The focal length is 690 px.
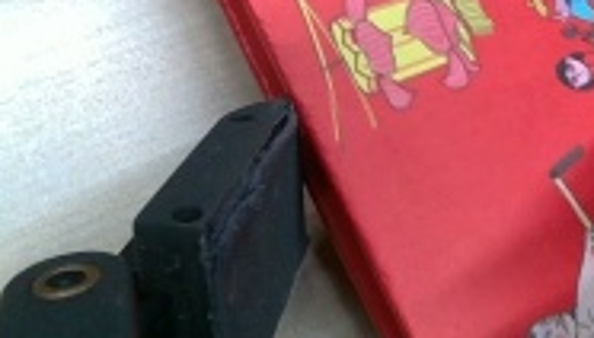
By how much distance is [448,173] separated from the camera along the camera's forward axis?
0.085 m

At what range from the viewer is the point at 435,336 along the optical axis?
8.1cm

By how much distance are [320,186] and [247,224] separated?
0.016 meters

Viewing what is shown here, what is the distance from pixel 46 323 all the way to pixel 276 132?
1.22 inches

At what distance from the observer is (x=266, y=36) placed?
0.088 metres

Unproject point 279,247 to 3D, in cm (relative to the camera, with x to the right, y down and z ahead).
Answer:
(-0.2, 0.9, 8.6)

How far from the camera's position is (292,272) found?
0.091 m

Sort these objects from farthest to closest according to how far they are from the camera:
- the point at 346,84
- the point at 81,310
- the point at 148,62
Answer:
the point at 148,62 → the point at 346,84 → the point at 81,310

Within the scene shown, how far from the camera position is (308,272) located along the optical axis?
114 millimetres

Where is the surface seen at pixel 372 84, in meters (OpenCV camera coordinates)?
(0.010, -0.011, 0.087)

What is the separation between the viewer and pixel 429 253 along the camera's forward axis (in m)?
0.083

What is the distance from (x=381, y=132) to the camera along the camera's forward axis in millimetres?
86

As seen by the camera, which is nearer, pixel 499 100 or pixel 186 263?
pixel 186 263

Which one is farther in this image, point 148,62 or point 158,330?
point 148,62

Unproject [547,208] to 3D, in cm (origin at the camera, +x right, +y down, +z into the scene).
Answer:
(3.2, 0.5, 8.5)

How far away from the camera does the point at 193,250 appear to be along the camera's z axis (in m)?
0.065

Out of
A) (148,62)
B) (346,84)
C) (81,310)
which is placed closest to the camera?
(81,310)

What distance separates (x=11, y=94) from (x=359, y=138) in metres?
0.061

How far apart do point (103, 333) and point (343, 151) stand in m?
0.035

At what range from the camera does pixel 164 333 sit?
6.9 centimetres

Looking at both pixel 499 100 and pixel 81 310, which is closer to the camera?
pixel 81 310

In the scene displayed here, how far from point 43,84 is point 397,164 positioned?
63mm
